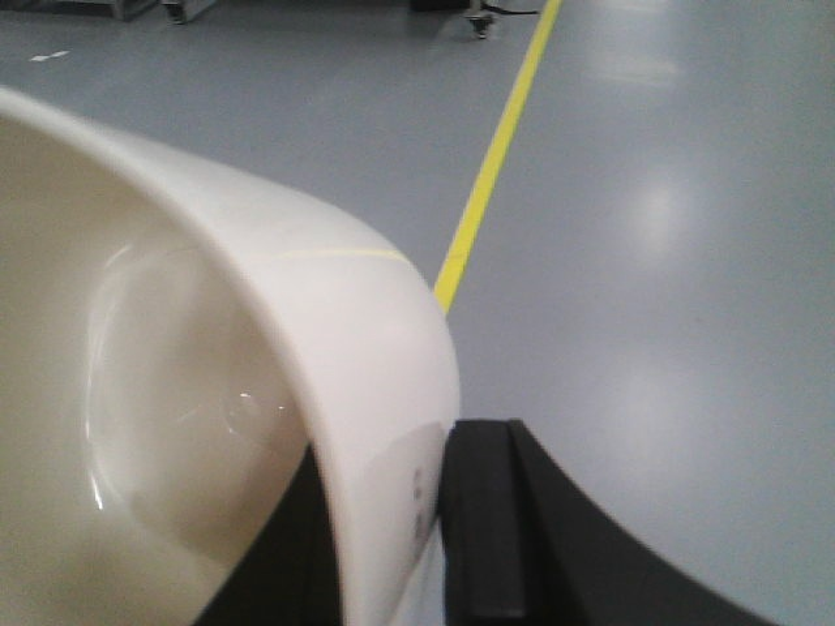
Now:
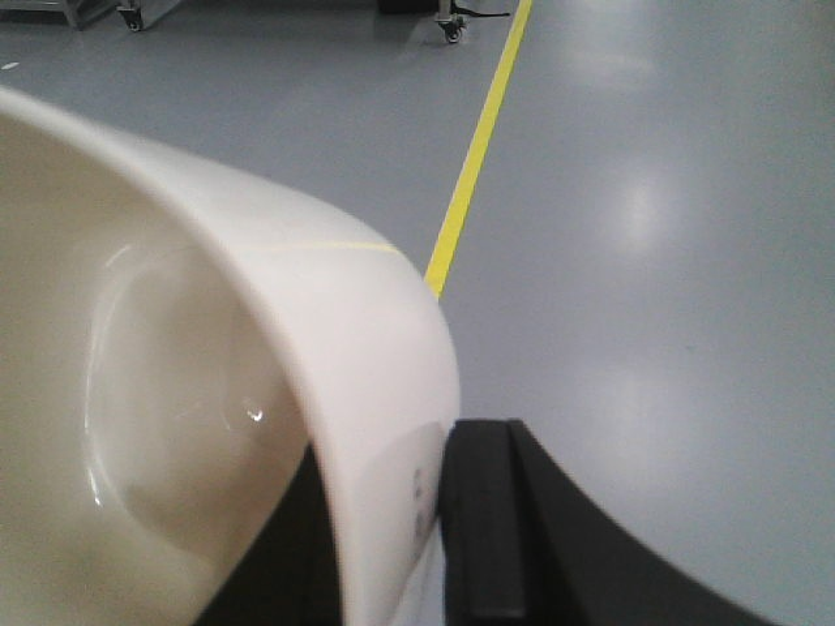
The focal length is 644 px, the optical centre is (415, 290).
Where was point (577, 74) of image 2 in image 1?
[601, 71]
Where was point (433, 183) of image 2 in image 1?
[458, 171]
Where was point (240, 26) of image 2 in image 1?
[275, 22]
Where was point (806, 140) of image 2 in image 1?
[826, 137]
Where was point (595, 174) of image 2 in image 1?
[616, 165]
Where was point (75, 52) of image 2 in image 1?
[117, 44]
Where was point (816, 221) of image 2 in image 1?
[831, 214]
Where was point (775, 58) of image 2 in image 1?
[798, 58]
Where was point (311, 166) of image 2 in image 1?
[341, 153]
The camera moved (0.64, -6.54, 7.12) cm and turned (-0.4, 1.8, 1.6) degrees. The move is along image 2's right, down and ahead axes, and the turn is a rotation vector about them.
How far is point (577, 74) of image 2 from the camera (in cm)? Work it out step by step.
Same point in image 1: (601, 71)
Lens distortion: small
Corrected for the turn = (601, 71) rotated by (0.4, -1.8, -1.6) degrees = (574, 63)
Parallax in y = 63 - 74 = -11 px
Pixels from centre = 63 - 290 = -227 px
Depth = (focal length · move down - pixels from centre · move ahead) / parallax = (644 · (-6.54) - (-227) · 7.12) / (-11) = (-4211.76 - (-1616.24)) / (-11) = -2595.52 / (-11) = 236.0 cm
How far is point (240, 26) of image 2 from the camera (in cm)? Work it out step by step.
Same point in image 1: (275, 22)
Lens distortion: small
Corrected for the turn = (275, 22) rotated by (0.4, -1.8, -1.6) degrees = (246, 19)
Parallax in y = 19 - 26 = -7 px, too small to triangulate
Depth by eye ≈ 277.2 cm
